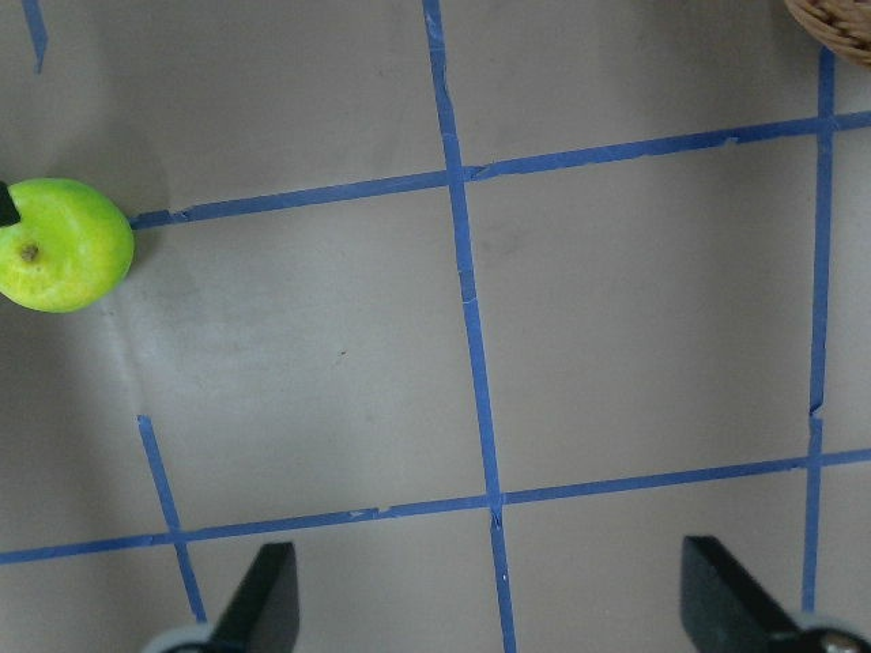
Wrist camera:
Which half of a non-mirrored copy of this photo contains the lime green apple, left or right?
A: left B: right
Answer: A: left
Would cropping away the left half of this picture keep the lime green apple in view?
A: yes B: no
Answer: B: no
Viewed in portrait after an anticlockwise quarter-turn, does the basket at [839, 23] lie toward the bottom or top?
A: top B: bottom
Answer: A: top
